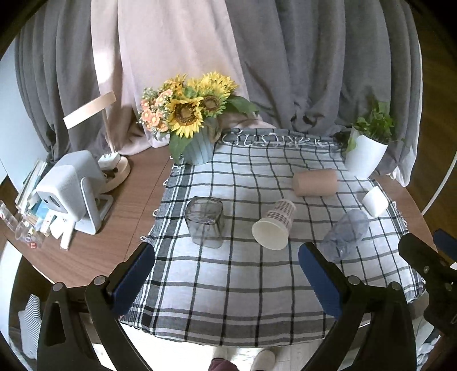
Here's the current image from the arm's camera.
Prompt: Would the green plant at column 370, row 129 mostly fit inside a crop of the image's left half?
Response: no

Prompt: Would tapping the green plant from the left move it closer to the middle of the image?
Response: no

